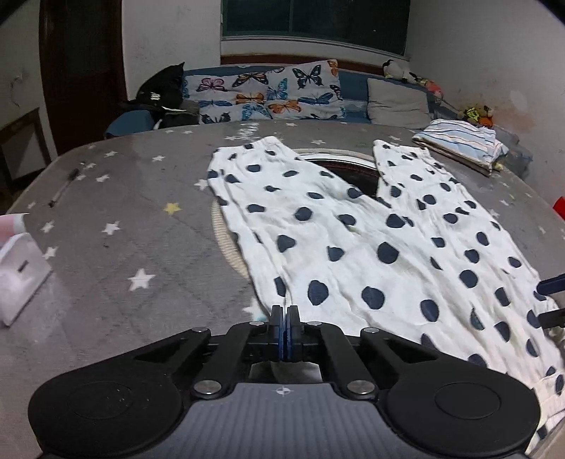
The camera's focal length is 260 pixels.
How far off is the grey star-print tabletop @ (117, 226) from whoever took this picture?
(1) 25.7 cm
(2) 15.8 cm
1
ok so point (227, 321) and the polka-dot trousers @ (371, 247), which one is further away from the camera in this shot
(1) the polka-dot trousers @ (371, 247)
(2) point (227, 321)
1
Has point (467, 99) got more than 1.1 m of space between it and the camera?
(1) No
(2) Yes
2
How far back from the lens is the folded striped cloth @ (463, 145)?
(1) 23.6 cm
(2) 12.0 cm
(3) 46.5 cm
3
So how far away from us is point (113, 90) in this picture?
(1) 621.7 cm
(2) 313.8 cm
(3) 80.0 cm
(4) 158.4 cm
4
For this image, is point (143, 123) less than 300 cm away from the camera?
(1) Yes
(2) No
1
